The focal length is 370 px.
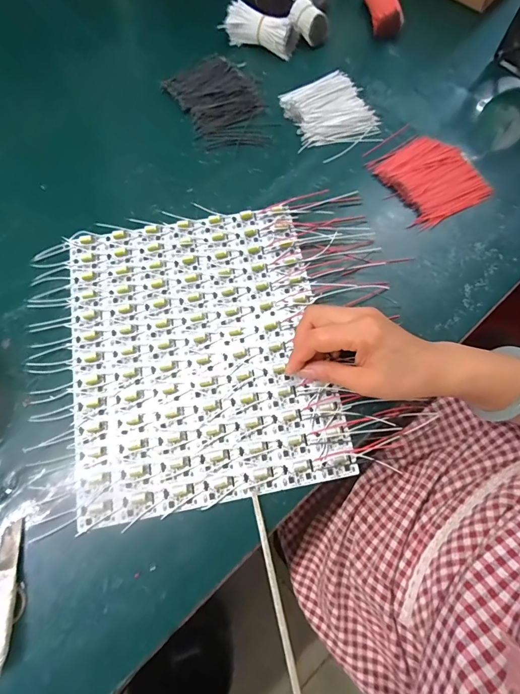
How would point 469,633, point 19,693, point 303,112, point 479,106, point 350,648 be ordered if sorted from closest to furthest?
point 469,633 < point 19,693 < point 350,648 < point 303,112 < point 479,106

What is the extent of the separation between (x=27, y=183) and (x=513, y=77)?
0.616m

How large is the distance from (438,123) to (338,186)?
7.15 inches

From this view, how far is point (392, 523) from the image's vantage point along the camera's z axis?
1.253ft

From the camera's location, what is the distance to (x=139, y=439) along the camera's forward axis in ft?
1.081

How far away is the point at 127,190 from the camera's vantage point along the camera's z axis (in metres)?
0.424

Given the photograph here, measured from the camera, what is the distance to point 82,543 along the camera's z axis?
1.004 feet

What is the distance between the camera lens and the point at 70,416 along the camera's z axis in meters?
0.337

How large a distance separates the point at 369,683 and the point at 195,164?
587 millimetres

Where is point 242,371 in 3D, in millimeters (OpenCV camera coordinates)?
(-17, 23, 350)

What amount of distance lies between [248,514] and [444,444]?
0.227m

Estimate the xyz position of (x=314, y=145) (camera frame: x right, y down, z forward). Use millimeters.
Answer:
(65, -241, 439)

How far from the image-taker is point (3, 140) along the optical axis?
458 millimetres

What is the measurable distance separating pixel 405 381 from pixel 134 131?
17.04 inches

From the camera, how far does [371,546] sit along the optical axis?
0.374m

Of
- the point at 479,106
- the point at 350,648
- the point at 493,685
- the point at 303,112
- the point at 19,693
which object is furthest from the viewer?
the point at 479,106

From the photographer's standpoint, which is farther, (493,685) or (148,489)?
(148,489)

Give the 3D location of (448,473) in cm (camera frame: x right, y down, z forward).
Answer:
(19.6, 13.2, 38.2)

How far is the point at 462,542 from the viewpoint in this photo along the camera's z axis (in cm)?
31.6

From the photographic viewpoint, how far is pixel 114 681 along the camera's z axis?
0.926 feet

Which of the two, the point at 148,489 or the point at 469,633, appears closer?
the point at 469,633

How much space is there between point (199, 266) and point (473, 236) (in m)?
0.296

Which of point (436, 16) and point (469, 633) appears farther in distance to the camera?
point (436, 16)
